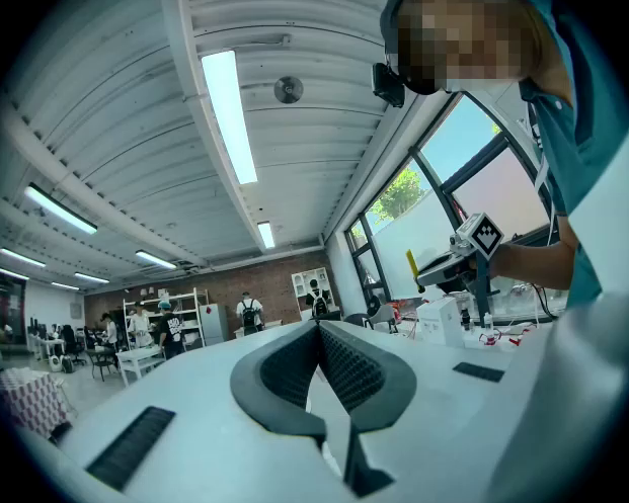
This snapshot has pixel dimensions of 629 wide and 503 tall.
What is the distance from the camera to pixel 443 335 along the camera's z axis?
126.1 centimetres

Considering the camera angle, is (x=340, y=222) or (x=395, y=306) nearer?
(x=395, y=306)

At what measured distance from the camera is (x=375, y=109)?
1449 millimetres

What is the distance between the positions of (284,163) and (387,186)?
1.912 metres

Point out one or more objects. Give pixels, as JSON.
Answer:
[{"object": "yellow strip", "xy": [413, 266]}]

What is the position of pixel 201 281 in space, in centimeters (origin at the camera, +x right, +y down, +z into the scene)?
(-406.8, 111.5, 473.4)

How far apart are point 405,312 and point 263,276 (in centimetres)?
440.2

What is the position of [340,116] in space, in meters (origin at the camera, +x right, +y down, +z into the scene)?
(0.323, -1.699, 1.512)

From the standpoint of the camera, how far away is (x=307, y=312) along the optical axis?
15.944 ft

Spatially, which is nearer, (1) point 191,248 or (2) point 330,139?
(2) point 330,139

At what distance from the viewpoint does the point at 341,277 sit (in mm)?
4902

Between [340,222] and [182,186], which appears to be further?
[340,222]

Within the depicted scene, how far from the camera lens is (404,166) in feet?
6.751

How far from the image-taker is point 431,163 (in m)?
1.647

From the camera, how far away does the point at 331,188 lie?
3.017 meters

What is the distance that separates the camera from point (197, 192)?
2.034m

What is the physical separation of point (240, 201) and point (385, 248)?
9.959ft

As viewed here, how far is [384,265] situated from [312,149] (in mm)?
2834
